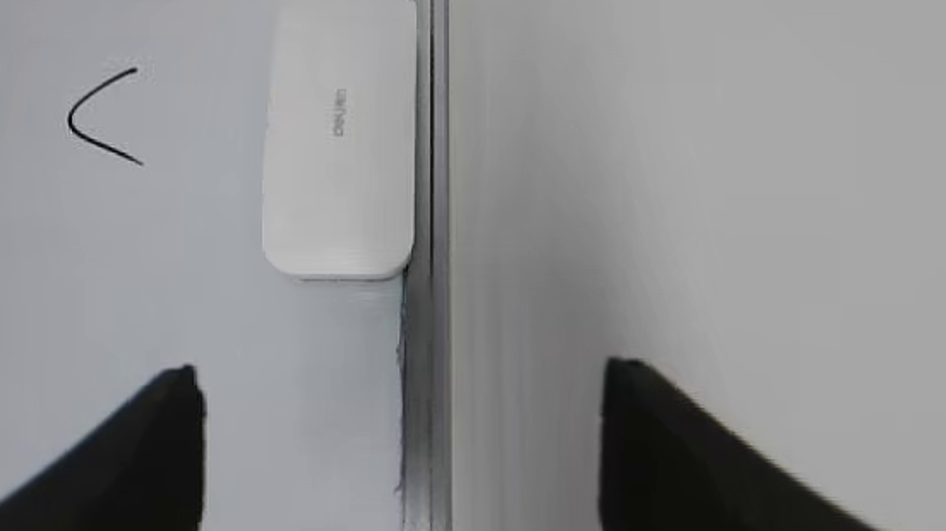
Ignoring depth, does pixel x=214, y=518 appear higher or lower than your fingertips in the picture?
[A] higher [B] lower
[B] lower
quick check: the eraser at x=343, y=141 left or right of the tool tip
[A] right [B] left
[B] left
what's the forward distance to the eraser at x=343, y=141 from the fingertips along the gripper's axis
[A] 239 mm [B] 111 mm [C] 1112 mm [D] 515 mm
[A] 239 mm
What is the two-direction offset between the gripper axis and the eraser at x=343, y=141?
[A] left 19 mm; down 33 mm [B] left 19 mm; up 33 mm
[A] left 19 mm; down 33 mm
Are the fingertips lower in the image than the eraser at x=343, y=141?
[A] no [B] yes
[B] yes
